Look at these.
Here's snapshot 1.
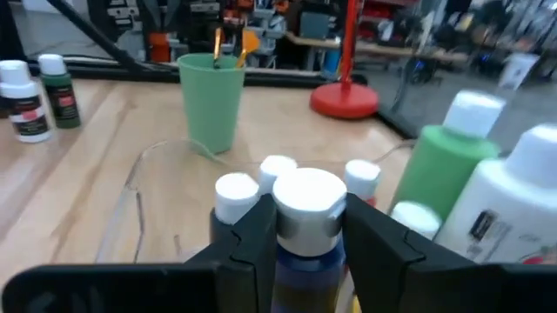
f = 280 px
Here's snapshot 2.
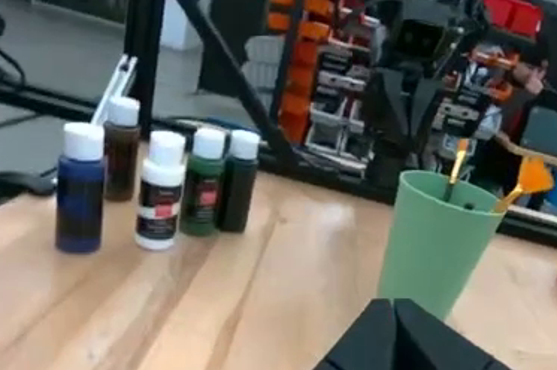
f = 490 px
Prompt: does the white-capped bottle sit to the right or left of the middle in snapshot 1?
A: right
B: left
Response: A

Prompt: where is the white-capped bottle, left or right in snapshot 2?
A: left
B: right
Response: A

